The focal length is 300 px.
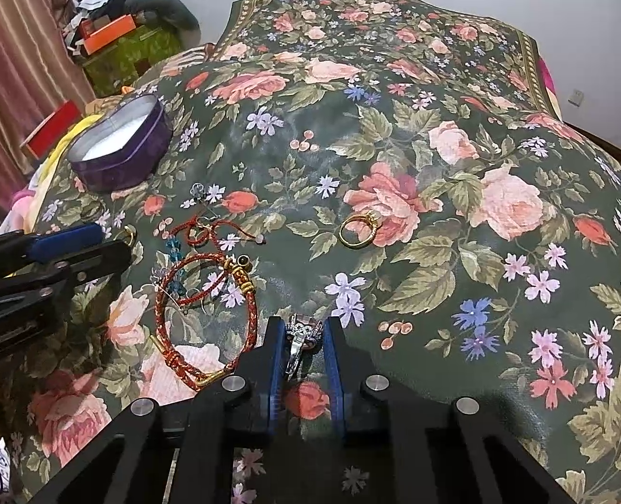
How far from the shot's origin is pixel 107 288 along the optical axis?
0.471ft

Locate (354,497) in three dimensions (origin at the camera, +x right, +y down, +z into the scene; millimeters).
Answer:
(15, 81, 72)

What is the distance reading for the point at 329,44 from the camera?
45.1 cm

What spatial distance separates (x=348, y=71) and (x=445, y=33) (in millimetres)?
453

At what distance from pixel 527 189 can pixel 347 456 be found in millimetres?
143

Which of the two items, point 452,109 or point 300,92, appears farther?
point 300,92

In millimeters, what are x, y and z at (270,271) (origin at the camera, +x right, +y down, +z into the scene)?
(-20, 9, 146)

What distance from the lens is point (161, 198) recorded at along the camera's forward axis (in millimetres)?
182

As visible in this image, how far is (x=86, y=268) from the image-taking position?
0.115 m

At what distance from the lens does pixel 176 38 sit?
4.091ft

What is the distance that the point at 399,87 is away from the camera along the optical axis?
187mm

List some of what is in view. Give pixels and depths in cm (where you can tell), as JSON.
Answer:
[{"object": "heart-shaped tin", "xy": [122, 148], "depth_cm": 16.6}, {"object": "red braided bracelet", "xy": [203, 315]}]

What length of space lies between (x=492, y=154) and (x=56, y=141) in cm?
128.8

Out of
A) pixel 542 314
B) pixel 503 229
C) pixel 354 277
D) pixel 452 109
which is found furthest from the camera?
pixel 452 109

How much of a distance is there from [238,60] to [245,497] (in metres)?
0.334

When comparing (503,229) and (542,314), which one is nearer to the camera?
(542,314)

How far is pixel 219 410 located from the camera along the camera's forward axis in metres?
0.065

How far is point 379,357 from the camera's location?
0.105m
